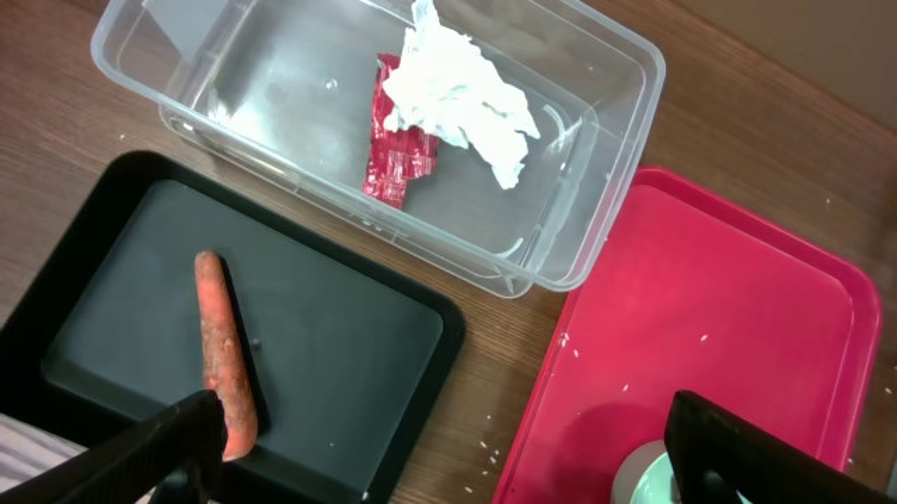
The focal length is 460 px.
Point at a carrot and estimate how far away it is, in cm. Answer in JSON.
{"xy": [226, 378], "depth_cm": 31.0}
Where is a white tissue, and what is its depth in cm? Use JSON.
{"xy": [453, 97], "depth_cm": 34.7}
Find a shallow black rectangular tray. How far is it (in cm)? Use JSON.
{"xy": [353, 331], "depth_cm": 35.4}
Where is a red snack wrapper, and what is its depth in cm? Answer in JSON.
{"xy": [402, 149], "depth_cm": 35.1}
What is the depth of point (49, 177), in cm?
32.9
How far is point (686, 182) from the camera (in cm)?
40.3
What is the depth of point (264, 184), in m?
0.354
